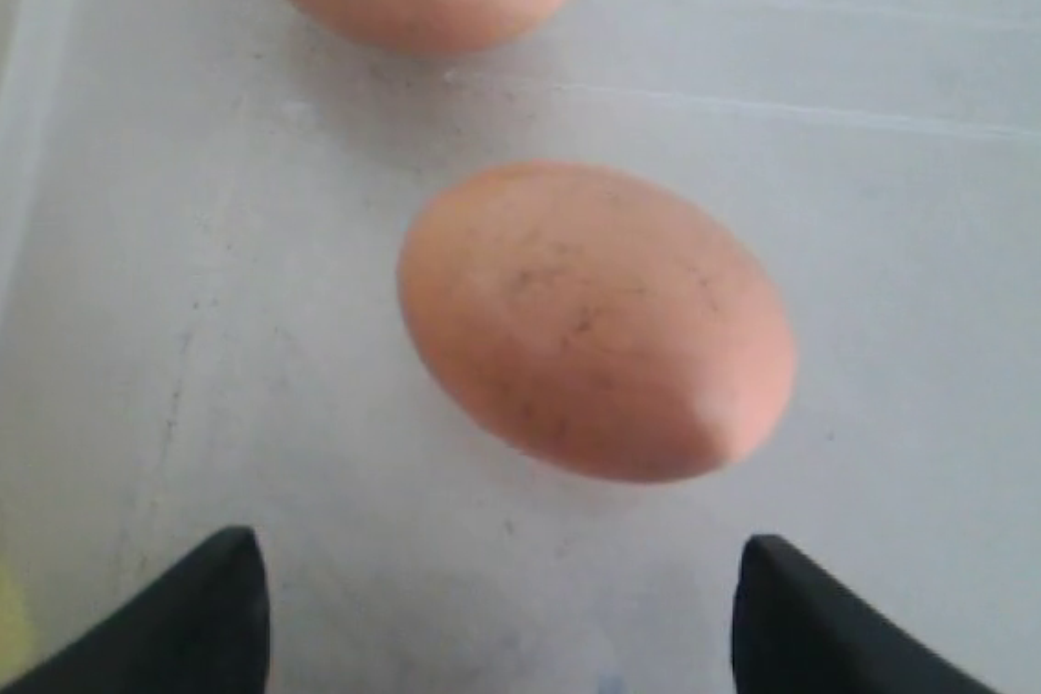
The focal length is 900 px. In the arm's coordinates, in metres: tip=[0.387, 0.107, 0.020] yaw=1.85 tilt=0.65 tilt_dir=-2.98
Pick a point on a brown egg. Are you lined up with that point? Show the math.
Brown egg: at (414, 2)
Spot straight below the gripper: (489, 600)
Error right in the picture: about -0.017 m
Error up in the picture: about 0.089 m
Picture right, in the arm's axes = (cos(yaw), sin(yaw)) = (cos(1.85), sin(1.85)) = (-0.276, 0.961)
Picture up, in the arm's axes = (-sin(yaw), cos(yaw)) = (-0.961, -0.276)
Move = error right * picture right + error up * picture up = -0.017 * (-0.276, 0.961) + 0.089 * (-0.961, -0.276) = (-0.081, -0.041) m
New position = tip + move = (0.387, 0.107) + (-0.081, -0.041) = (0.306, 0.066) m
Length of the move = sqrt((-0.081)^2 + (-0.041)^2) = 0.091 m
Lined up (within 0.02 m)? 0.091 >= 0.02, so no
